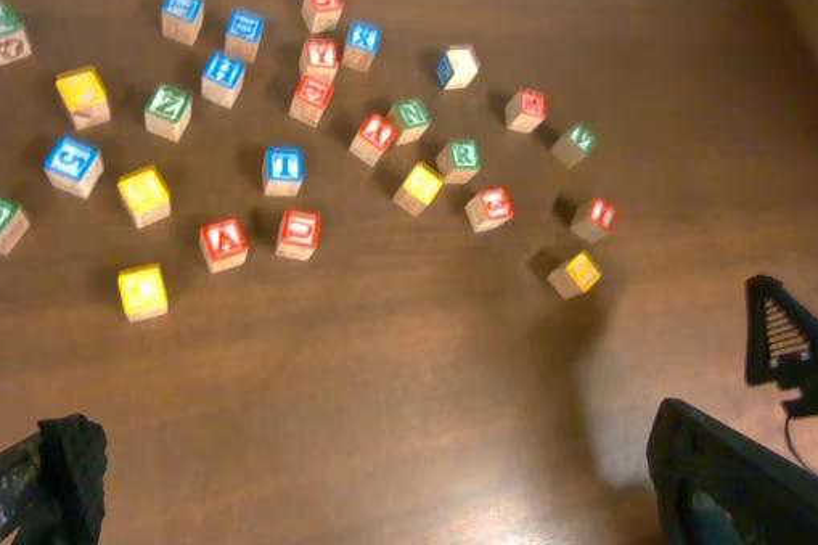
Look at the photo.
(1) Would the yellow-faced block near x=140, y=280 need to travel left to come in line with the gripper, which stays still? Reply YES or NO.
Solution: NO
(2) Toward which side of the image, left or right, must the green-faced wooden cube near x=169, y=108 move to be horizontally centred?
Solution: right
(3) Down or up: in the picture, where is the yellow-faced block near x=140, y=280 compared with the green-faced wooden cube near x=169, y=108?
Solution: down
